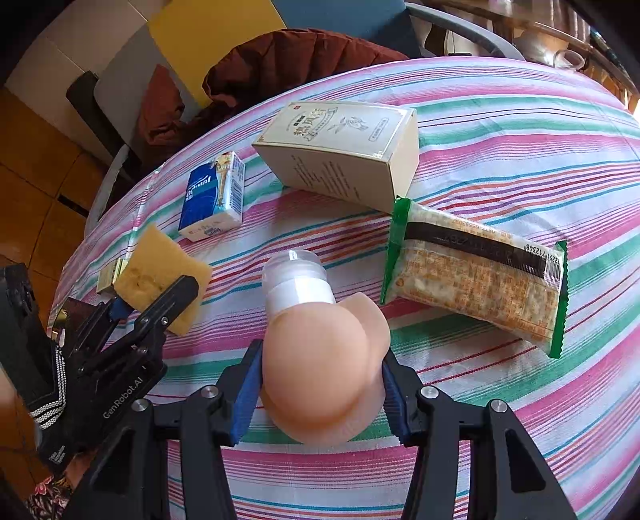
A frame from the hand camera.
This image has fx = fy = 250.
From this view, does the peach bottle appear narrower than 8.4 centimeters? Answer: Yes.
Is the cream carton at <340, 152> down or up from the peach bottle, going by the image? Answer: Up.
